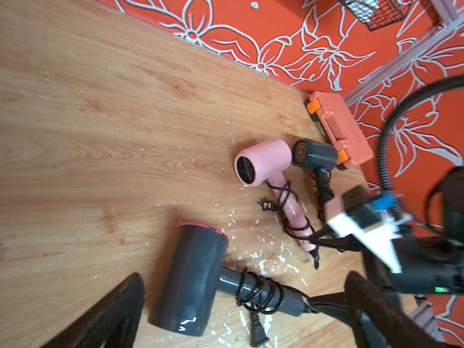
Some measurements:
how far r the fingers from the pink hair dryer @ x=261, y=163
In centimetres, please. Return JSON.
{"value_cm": 29.0}
